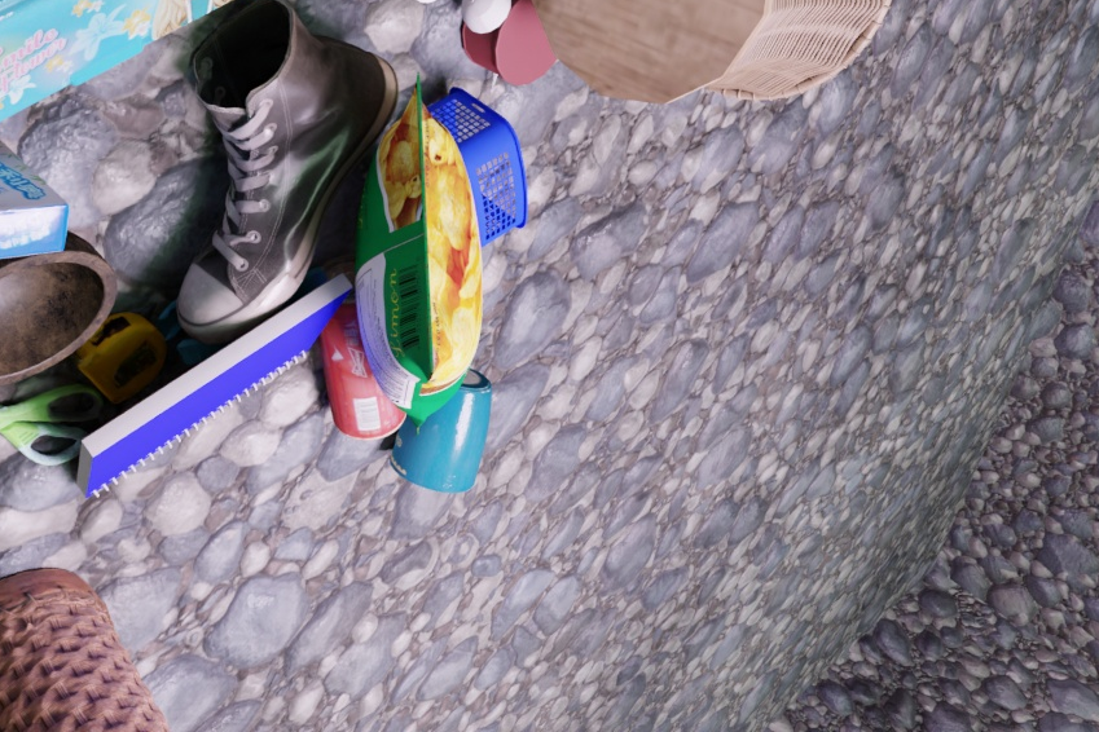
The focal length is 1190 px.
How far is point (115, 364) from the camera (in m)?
0.833
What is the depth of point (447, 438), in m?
1.099
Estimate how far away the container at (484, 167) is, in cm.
95.0
